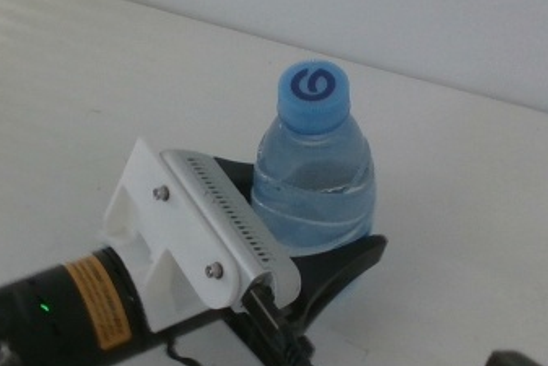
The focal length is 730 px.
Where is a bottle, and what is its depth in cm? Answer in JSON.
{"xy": [314, 178], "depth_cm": 34.3}
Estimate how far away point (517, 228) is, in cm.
45.2
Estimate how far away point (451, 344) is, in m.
0.414
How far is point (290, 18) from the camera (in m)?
0.560
